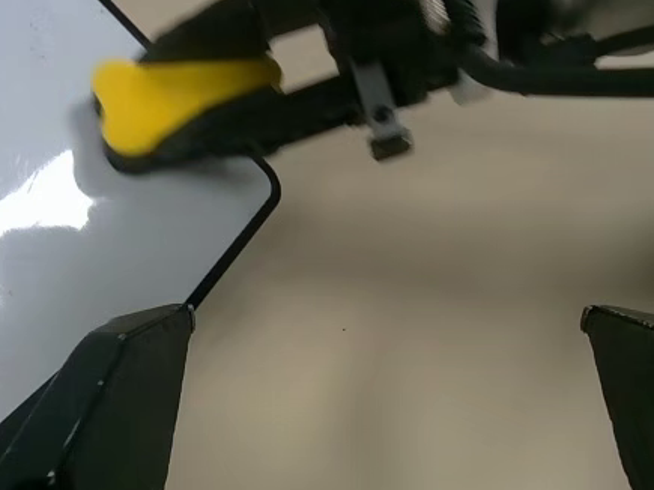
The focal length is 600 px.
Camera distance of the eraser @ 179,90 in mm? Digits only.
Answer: 198
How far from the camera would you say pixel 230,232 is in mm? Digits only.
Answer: 218
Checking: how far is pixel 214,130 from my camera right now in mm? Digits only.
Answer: 195
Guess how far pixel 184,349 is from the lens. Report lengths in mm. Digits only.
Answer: 101
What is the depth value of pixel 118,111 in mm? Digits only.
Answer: 195
